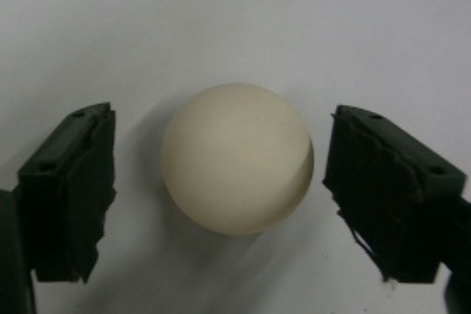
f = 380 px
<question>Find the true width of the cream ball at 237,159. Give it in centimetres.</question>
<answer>About 3.7 centimeters across.</answer>
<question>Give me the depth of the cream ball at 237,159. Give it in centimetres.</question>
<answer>It's 8.4 centimeters away.</answer>
